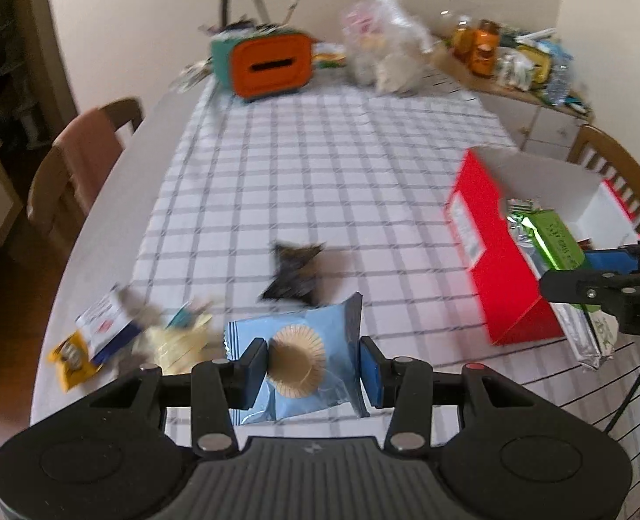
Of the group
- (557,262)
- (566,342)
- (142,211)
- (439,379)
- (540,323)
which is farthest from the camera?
(142,211)

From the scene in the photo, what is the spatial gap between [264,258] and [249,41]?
44.3 cm

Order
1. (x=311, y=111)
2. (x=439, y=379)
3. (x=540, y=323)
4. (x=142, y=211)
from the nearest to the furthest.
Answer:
(x=439, y=379) < (x=540, y=323) < (x=142, y=211) < (x=311, y=111)

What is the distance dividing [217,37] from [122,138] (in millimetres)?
387

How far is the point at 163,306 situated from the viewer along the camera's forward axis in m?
0.321

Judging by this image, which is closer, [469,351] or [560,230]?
[560,230]

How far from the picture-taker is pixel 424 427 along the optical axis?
63 mm

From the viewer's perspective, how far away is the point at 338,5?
0.811 m

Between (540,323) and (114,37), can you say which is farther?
(114,37)

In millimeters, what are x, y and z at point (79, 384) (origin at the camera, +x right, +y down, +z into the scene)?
(-246, 127, 251)

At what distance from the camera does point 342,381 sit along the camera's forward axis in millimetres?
136

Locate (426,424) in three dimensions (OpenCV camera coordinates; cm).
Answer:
(2.4, 3.6, 6.4)

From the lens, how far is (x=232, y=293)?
0.337 meters

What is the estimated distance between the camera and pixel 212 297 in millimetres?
331

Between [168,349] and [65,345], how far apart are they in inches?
5.47

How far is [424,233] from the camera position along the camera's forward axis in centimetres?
40.5

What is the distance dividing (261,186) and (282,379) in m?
0.350

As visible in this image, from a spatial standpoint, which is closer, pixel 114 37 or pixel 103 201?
pixel 103 201

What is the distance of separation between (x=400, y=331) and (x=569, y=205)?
14.84 inches

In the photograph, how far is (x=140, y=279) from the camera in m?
0.340

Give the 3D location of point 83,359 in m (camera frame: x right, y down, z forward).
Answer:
(-0.236, 0.098, 0.254)

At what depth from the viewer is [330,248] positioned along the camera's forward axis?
1.252 feet

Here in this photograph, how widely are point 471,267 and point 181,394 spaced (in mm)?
356
